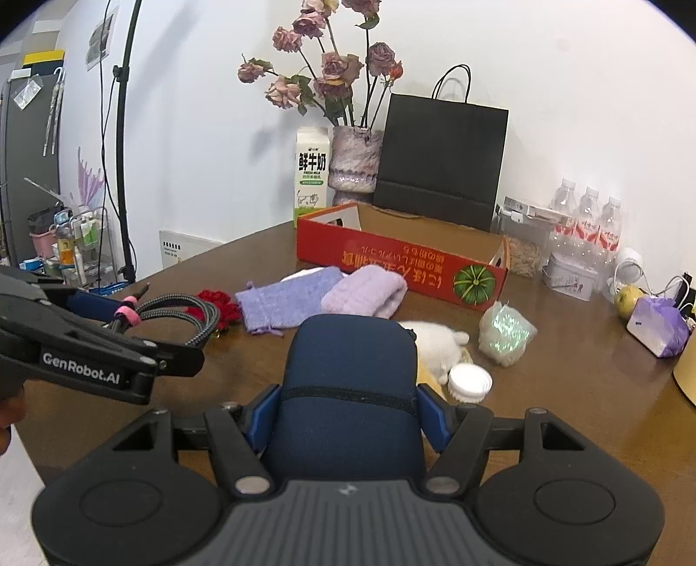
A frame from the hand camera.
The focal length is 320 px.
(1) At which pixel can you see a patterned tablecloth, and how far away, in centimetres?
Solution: Patterned tablecloth not visible
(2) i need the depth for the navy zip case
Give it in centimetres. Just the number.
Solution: 12.6
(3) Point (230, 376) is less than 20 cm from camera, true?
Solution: No
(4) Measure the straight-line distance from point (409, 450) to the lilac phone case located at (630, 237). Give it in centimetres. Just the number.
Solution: Not in the image
